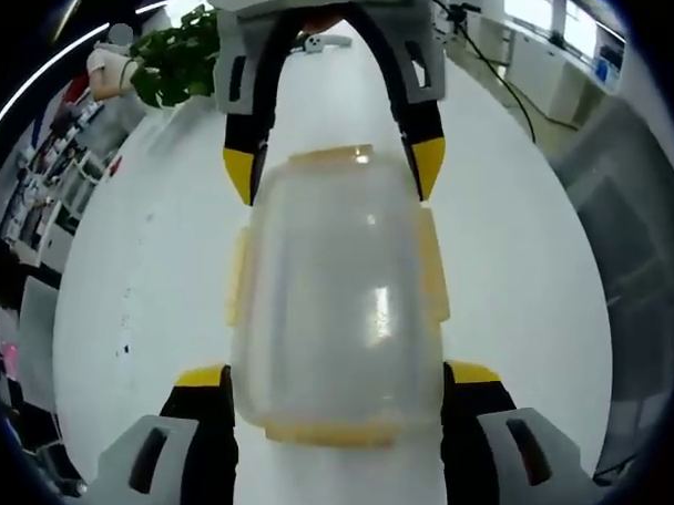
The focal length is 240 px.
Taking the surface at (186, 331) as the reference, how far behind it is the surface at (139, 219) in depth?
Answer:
102 mm, approximately.
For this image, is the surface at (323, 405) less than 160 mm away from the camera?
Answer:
Yes.
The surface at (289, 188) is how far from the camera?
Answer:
Approximately 195 mm.
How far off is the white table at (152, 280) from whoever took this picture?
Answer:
Roughly 231 mm from the viewpoint.
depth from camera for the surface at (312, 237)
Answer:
Depth: 172 mm.
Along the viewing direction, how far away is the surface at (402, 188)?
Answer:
181 mm from the camera.
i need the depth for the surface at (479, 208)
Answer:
Maybe 199 mm.
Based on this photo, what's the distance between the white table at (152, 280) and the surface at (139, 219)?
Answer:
Around 153 mm.
